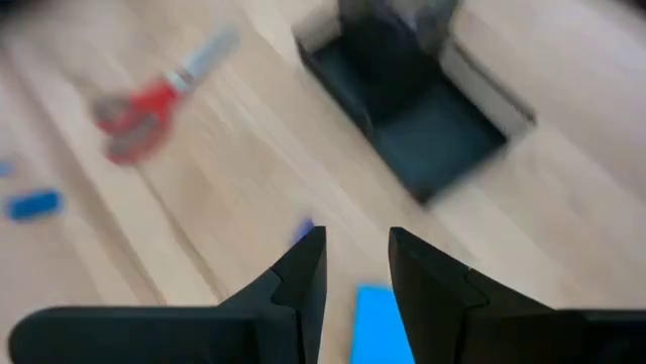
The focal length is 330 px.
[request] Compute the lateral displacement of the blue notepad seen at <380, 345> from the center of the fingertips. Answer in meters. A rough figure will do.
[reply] Just about 0.03 m to the right.
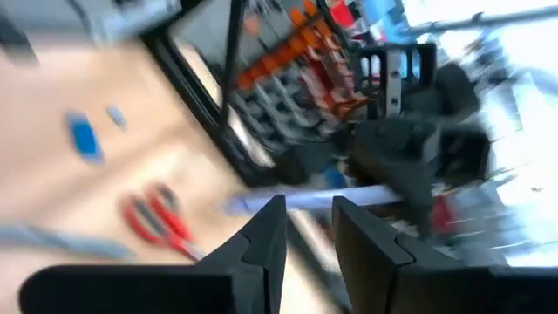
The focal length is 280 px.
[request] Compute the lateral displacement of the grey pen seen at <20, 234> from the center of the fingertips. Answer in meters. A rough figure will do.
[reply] Just about 0.23 m to the left.
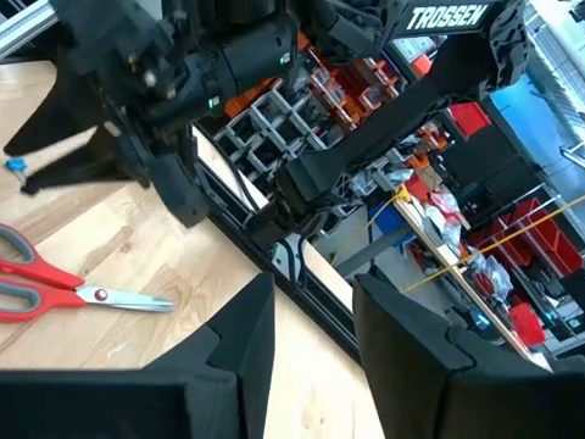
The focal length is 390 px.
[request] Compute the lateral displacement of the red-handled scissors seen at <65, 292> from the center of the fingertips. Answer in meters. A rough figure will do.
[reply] Just about 0.18 m to the left.
